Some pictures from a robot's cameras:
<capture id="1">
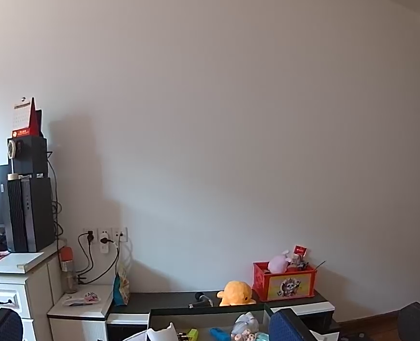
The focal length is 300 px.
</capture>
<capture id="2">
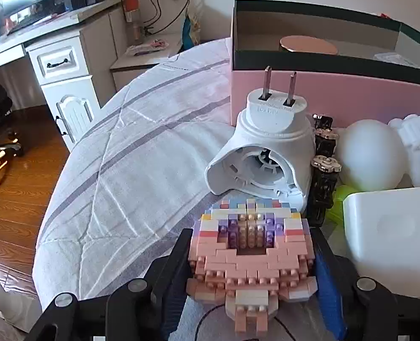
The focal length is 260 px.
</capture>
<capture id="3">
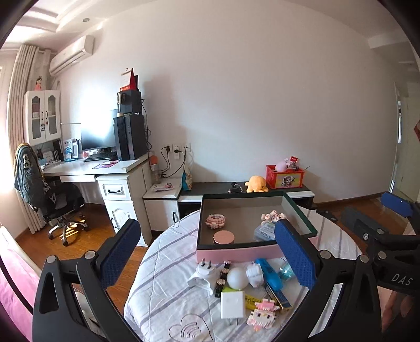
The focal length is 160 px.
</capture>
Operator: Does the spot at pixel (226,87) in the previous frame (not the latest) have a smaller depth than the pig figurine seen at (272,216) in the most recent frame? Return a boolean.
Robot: True
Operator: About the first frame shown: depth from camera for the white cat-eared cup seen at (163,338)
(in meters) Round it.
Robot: 0.5 m
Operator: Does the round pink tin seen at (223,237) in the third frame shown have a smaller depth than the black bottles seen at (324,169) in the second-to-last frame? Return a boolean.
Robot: False
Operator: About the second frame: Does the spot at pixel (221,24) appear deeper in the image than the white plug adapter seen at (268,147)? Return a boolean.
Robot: True
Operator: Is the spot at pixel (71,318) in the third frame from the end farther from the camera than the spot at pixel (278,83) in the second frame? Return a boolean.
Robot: True
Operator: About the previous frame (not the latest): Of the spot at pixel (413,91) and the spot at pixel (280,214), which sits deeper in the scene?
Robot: The spot at pixel (413,91)
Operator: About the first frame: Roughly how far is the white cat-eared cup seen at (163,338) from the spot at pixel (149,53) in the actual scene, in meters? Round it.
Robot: 1.6 m
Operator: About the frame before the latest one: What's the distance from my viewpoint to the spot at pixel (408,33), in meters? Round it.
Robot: 0.3 m
